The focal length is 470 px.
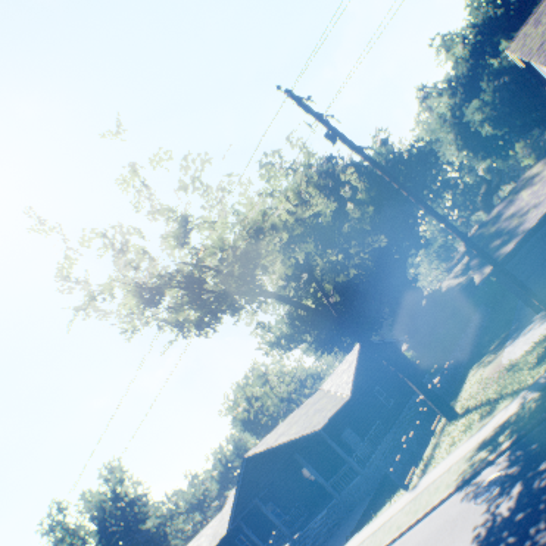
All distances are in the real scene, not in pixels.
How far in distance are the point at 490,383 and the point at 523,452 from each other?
32.7 ft

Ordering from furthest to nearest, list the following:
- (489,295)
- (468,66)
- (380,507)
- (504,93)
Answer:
(468,66) → (504,93) → (489,295) → (380,507)

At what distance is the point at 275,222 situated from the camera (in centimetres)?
2599

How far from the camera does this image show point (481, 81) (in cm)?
5332

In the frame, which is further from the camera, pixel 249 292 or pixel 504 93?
pixel 504 93

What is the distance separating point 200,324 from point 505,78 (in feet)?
147

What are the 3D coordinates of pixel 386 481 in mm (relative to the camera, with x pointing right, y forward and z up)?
(6048, 23845, -11065)

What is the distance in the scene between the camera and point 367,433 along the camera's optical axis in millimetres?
30338

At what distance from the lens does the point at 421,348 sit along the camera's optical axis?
50913 mm

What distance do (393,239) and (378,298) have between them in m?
9.54

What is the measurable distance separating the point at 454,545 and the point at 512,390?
24.3ft

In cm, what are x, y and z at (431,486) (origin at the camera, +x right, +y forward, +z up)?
(571, 1592, -764)

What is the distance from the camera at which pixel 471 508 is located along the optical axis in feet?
38.4

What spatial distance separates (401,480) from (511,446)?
7457 mm

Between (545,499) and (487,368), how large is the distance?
16.5 m

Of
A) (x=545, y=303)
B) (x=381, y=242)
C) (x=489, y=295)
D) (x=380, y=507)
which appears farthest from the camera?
(x=489, y=295)

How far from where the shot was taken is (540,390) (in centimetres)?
1376

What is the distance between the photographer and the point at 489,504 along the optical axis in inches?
431

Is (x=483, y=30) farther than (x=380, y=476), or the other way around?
(x=483, y=30)

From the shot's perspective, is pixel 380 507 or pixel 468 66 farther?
pixel 468 66

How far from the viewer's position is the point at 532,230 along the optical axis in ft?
76.0

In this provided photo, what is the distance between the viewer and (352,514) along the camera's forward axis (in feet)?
82.5

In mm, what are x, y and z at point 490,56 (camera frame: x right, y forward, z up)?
(26458, 55273, 26092)
